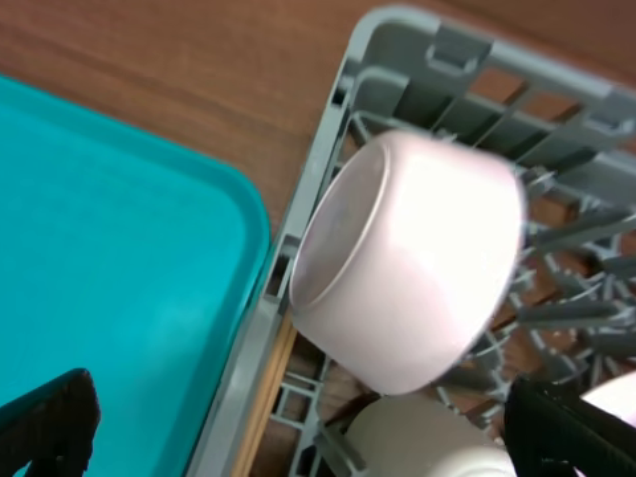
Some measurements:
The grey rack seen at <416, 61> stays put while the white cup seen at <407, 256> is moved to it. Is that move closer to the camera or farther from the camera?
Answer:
Farther
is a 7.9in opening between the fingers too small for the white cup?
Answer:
Nope
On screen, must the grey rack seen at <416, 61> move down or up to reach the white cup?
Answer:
Down
